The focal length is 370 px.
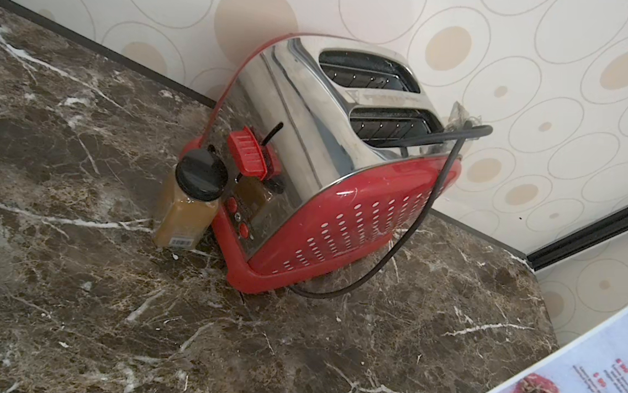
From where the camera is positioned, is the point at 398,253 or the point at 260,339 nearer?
the point at 260,339

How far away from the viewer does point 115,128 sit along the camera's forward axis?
420 millimetres

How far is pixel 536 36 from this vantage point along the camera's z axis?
507 mm

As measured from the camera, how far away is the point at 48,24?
45.9 cm

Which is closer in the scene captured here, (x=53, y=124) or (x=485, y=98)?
(x=53, y=124)

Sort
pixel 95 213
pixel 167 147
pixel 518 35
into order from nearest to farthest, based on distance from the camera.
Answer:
pixel 95 213, pixel 167 147, pixel 518 35

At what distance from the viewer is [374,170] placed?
31.5cm

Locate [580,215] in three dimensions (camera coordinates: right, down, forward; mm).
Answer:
(549, 41, 772)

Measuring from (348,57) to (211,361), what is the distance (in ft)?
0.99

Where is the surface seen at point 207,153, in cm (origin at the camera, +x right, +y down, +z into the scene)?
(-9.4, -3.3, 33.3)

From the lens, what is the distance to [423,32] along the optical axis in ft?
1.65

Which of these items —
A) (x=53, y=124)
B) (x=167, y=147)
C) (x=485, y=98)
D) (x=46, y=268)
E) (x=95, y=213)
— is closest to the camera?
(x=46, y=268)

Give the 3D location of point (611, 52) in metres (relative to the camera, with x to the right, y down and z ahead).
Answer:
(0.393, -0.175, 0.521)

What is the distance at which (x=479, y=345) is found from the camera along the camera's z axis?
1.884ft

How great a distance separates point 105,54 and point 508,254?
779 millimetres

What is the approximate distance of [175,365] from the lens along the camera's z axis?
12.72 inches

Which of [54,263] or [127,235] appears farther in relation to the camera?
[127,235]

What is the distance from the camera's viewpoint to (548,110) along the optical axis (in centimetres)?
59.0

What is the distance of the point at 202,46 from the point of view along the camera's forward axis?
0.51 metres

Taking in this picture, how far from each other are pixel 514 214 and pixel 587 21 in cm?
37.3

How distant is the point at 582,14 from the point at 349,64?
32.8cm

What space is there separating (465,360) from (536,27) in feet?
1.42

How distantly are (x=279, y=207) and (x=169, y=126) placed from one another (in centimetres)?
21.8
